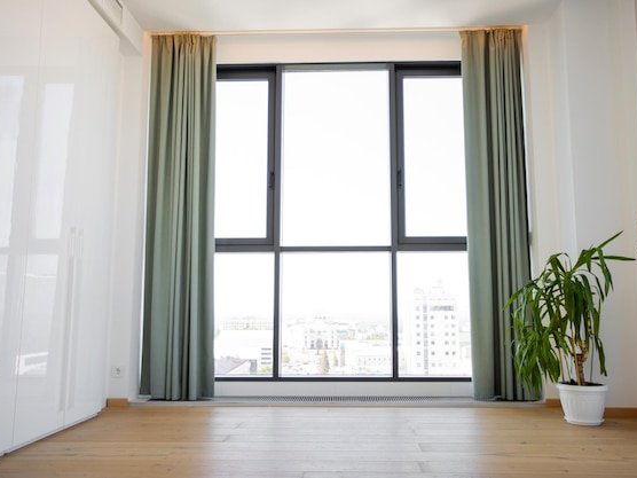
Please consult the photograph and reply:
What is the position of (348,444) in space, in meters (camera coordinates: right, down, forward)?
(0.14, 0.97, 2.57)

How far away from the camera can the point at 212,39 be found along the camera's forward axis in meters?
3.91

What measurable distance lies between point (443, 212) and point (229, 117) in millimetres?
1741

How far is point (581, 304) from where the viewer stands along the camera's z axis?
2.92 m

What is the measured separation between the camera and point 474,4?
11.4 ft

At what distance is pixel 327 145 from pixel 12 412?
262 cm

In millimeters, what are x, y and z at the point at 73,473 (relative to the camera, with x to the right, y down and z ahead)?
(-961, 924, 2164)

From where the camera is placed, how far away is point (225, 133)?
408cm

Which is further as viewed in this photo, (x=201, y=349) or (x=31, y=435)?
(x=201, y=349)

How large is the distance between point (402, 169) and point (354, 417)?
180 cm

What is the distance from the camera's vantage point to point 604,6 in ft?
11.2

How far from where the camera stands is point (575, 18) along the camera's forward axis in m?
3.45

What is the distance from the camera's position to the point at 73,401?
302cm

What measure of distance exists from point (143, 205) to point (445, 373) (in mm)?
2410

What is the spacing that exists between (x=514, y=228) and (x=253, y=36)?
2306mm

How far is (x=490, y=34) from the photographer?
383cm

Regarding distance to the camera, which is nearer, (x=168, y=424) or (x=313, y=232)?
(x=168, y=424)

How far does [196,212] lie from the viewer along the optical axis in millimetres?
3729

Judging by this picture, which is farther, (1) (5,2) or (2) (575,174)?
(2) (575,174)

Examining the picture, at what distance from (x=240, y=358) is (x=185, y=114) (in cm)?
176

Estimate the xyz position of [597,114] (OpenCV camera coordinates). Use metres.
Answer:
(1.77, -0.79, 3.40)

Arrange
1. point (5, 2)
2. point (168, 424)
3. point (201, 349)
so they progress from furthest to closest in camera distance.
point (201, 349) → point (168, 424) → point (5, 2)

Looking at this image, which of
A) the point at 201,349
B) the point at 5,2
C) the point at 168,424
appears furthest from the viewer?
the point at 201,349
